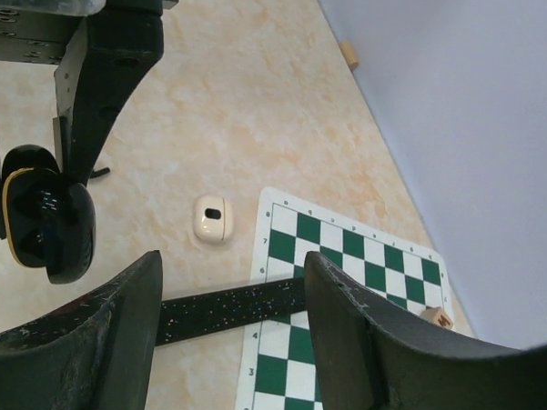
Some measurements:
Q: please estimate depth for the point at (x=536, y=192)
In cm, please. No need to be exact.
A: 54 cm
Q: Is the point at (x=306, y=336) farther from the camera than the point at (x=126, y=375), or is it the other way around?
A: the point at (x=306, y=336)
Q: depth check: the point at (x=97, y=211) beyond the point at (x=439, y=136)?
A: nope
